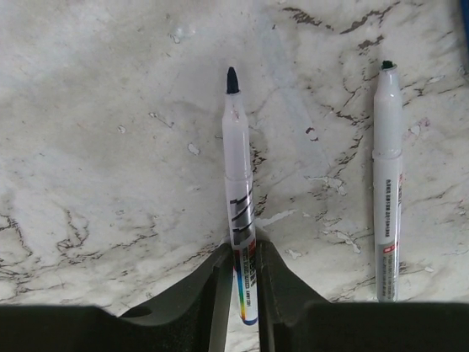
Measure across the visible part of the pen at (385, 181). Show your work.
True size ≈ 1.0 cm
Edges: (373, 181), (402, 181)
Apparent size = 402 − 373 = 29 px
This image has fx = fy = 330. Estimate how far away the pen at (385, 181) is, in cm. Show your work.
Distance = focal length × true size ÷ apparent size = 330 × 1.0 ÷ 29 = 11.4 cm
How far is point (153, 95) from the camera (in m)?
0.099
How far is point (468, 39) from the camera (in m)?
0.089
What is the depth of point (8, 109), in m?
0.099
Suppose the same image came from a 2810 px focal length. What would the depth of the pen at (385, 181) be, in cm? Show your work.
Distance = focal length × true size ÷ apparent size = 2810 × 1.0 ÷ 29 = 96.9 cm
